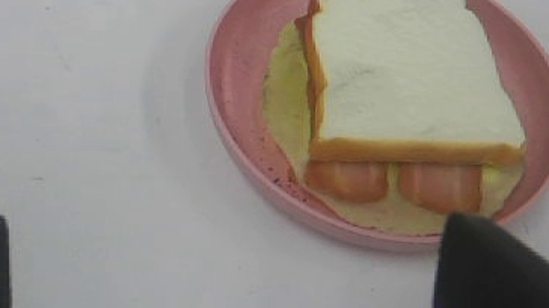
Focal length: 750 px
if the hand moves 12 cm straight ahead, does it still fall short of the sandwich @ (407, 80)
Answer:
yes
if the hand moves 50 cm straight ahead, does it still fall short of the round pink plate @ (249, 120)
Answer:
no
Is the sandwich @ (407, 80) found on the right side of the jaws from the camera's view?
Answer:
yes
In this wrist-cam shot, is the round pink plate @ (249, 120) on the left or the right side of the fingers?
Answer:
Looks like right.
